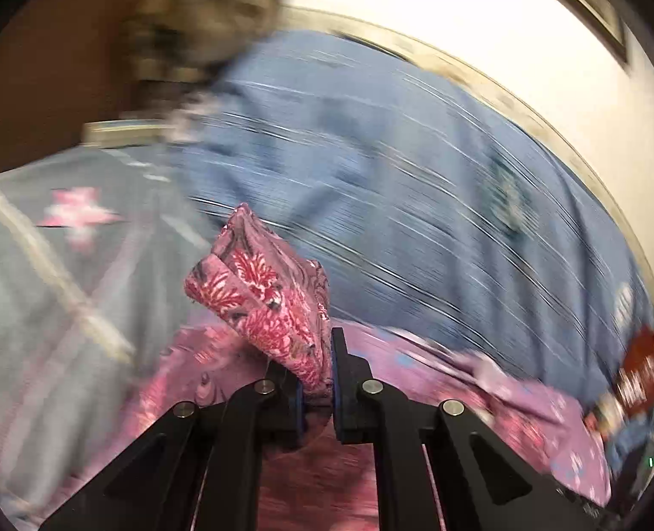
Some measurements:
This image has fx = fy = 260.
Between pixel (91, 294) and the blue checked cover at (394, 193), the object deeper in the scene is the blue checked cover at (394, 193).
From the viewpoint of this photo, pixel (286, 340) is 9.1 cm away.
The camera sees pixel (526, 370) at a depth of 37.9 cm.
